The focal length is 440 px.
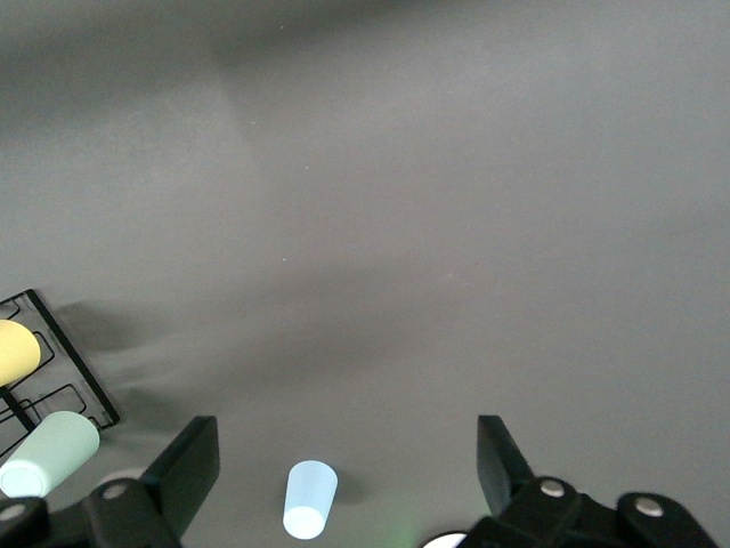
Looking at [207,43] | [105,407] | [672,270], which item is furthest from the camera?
[105,407]

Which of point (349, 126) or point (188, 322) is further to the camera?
point (188, 322)

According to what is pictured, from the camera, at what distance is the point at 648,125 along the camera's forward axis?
0.517 metres

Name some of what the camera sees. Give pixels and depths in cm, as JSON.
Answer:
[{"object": "blue cup", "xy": [310, 499], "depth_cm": 61.3}, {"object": "holder", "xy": [57, 364], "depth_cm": 63.3}]

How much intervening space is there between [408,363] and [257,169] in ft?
1.078

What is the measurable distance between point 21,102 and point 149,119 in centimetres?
15.4

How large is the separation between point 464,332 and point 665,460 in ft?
1.250

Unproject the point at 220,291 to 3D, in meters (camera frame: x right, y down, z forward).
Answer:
(-0.198, 0.021, 0.592)

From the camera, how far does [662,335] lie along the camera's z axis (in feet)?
1.964

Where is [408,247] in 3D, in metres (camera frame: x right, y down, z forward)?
(0.053, -0.037, 0.568)

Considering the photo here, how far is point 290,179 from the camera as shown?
1.786ft

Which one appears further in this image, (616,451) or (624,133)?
(616,451)

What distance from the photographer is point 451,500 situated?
0.693 meters

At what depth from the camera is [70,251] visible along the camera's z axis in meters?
0.579

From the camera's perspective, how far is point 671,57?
0.494m

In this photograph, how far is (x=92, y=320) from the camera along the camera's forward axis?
0.610m

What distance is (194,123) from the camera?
0.526 meters

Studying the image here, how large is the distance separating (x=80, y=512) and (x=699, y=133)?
25.98 inches
